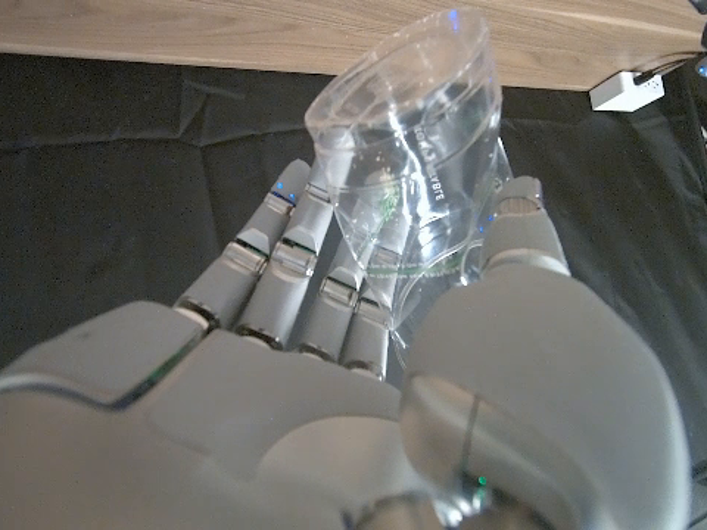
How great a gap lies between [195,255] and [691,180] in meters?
1.179

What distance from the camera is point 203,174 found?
0.518m

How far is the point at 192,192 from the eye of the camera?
1.676 ft

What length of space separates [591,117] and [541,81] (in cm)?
17.2

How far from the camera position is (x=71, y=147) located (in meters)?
0.472

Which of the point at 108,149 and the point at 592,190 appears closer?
the point at 108,149

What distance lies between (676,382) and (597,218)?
0.387m

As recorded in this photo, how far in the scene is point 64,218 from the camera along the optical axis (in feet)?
1.514

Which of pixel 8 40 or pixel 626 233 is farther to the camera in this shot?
pixel 626 233

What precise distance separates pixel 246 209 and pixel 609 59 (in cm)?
76.3

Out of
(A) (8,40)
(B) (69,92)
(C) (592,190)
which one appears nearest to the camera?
(A) (8,40)

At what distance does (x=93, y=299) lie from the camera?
462 mm

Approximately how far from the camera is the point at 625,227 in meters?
0.761

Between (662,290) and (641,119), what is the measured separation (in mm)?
394

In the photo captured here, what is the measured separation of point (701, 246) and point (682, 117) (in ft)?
1.049

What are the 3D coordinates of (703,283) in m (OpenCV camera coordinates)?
(0.858, 0.043, 0.811)

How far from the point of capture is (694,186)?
85.4 centimetres

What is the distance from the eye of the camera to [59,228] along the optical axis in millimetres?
459

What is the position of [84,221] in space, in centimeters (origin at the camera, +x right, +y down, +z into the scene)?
(-38.6, -5.7, 46.8)

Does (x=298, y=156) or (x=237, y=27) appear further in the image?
(x=298, y=156)

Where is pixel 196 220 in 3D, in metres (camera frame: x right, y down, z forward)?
(-0.244, -0.064, 0.508)

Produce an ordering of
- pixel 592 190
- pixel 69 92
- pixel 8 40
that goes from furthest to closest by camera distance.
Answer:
pixel 592 190 > pixel 69 92 > pixel 8 40

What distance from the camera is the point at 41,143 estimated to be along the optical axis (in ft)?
1.517
